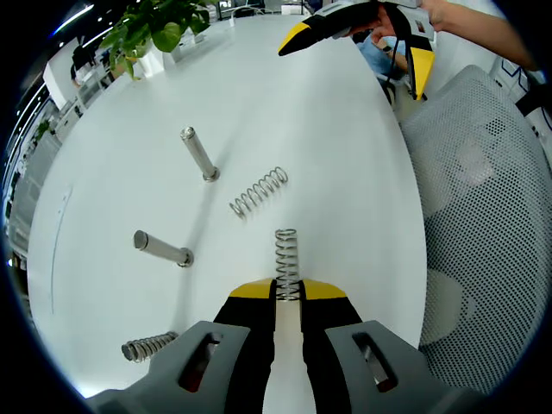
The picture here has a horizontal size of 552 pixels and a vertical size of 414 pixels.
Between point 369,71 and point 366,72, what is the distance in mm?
14

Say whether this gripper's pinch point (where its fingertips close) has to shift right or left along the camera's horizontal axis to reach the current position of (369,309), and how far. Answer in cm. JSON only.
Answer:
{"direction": "right", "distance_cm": 6.1}

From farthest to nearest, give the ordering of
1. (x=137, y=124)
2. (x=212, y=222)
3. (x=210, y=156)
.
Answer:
(x=137, y=124)
(x=210, y=156)
(x=212, y=222)

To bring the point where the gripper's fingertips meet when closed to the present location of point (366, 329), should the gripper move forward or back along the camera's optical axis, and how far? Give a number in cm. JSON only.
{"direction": "back", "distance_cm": 6.2}

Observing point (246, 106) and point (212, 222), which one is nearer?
point (212, 222)

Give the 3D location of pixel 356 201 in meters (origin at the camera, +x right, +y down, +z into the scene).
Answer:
(0.063, 0.000, 0.149)

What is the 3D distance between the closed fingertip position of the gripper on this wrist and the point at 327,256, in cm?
3.7

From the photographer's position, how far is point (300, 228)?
0.140m

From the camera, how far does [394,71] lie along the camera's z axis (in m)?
0.599

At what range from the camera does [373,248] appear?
0.429 feet

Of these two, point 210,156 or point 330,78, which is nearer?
point 210,156

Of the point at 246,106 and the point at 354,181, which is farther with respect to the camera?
the point at 246,106

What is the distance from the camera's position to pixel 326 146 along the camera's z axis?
0.177 metres

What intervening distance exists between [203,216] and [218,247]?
1.25 inches

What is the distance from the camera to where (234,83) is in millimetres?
246

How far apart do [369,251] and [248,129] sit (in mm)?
171

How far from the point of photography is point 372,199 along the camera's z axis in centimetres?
15.0

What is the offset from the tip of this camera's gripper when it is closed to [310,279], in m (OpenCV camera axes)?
(0.016, -0.002, 0.007)

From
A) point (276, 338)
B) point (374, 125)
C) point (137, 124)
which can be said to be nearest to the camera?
point (276, 338)

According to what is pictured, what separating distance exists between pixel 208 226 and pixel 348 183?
12.7 cm

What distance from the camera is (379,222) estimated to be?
140mm

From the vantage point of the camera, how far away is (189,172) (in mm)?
166

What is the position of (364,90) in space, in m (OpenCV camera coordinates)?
(0.131, -0.179, 0.236)

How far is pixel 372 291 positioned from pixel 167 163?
0.235 m

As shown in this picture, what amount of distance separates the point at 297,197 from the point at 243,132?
0.098 metres

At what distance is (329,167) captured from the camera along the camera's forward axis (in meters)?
0.165

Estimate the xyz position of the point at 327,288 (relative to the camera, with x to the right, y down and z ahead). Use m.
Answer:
(0.024, 0.048, 0.091)
